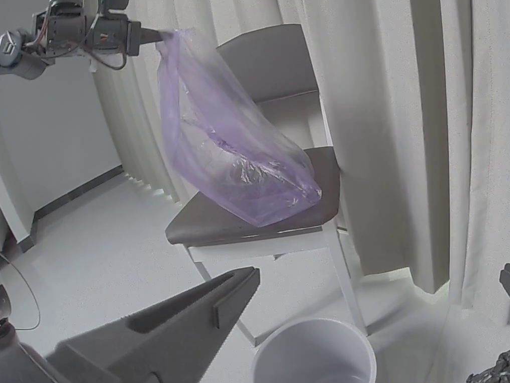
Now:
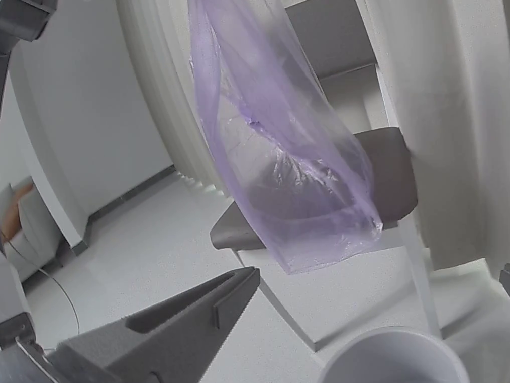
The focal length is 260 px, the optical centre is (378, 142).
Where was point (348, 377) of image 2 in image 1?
[280, 361]
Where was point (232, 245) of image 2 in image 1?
[185, 242]
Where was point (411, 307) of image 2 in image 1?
[339, 308]
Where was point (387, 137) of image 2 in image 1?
[325, 154]
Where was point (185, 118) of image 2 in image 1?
[139, 119]
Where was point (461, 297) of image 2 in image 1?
[385, 299]
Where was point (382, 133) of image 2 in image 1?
[322, 150]
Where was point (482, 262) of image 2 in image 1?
[406, 270]
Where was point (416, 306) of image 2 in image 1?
[346, 307]
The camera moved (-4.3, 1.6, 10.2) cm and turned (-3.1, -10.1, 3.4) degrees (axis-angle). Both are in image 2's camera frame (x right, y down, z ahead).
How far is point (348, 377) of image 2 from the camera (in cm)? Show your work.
Same point in image 1: (280, 361)
Lens distortion: too large to triangulate
Estimated depth ≈ 35.7 cm
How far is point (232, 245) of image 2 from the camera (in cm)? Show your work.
Same point in image 1: (185, 242)
Lens distortion: too large to triangulate
Estimated depth ≈ 39.4 cm
